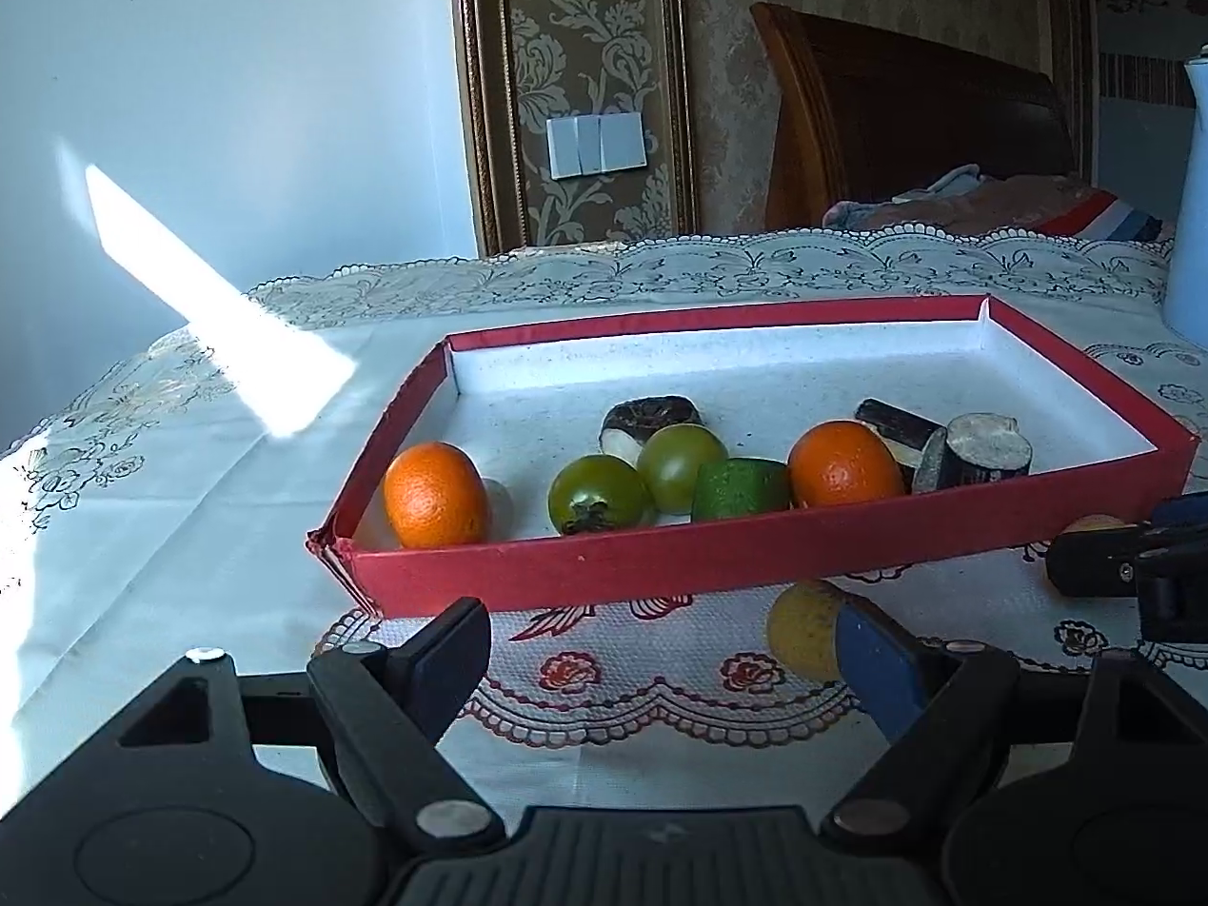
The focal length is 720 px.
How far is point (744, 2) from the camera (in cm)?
116.3
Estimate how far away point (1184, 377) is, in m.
0.35
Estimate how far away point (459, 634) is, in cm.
12.1
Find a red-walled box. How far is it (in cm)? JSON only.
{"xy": [521, 395], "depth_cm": 37.1}
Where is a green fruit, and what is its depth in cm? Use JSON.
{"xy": [669, 463], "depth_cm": 25.6}
